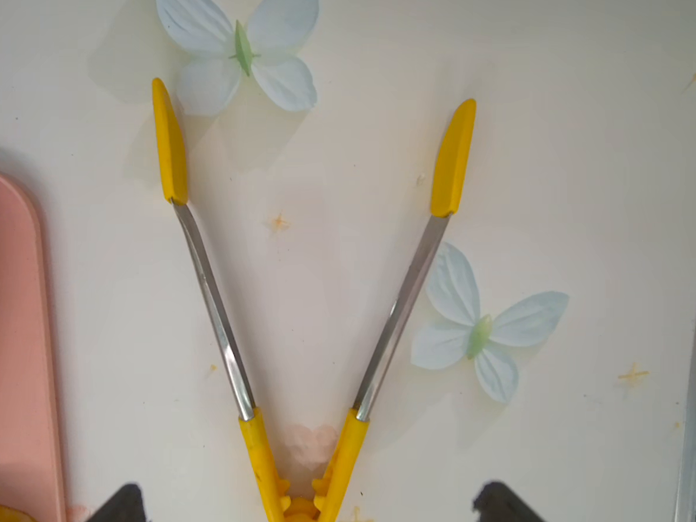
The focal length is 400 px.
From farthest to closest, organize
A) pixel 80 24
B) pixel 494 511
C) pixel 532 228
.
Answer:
1. pixel 532 228
2. pixel 80 24
3. pixel 494 511

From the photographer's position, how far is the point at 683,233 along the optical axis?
318 millimetres

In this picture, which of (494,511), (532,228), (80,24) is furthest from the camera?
(532,228)

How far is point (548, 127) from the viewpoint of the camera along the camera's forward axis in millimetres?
295

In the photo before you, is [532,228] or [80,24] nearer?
[80,24]

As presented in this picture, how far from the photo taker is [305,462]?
0.278 metres

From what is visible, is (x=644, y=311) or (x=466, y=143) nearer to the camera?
(x=466, y=143)

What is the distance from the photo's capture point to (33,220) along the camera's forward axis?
0.230m

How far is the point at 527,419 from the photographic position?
12.06 inches

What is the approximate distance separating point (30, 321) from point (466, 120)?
0.305 metres

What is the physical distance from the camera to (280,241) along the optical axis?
0.265 meters

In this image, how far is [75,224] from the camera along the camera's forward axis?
0.242m

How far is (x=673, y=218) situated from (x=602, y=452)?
172 millimetres

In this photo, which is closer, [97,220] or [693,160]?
[97,220]

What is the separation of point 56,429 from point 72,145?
0.176 m

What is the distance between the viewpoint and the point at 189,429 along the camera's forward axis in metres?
0.262

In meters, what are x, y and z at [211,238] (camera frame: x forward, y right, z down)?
(0.258, -0.093, -0.014)

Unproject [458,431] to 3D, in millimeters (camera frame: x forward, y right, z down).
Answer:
(297, 80, 117)

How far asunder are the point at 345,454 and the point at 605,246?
0.234m

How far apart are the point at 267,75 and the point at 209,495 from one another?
27.2cm

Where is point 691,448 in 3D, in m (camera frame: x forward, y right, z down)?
(0.353, 0.284, 0.146)

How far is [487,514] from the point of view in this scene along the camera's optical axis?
0.093 metres

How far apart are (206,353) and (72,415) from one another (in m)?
0.098
